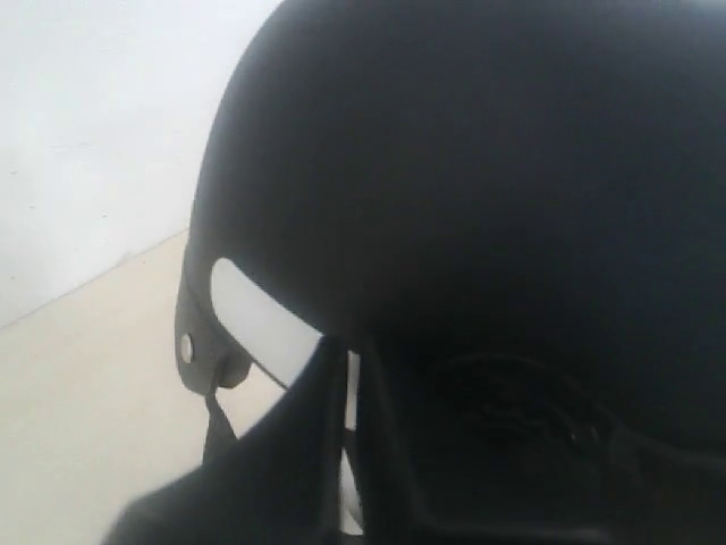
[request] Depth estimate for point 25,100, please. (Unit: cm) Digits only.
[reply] 54
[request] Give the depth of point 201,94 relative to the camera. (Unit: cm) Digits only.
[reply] 67
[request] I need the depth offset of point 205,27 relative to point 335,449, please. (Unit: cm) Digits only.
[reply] 56
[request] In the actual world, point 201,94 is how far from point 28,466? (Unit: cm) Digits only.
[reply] 42
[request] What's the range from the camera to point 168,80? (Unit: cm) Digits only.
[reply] 63
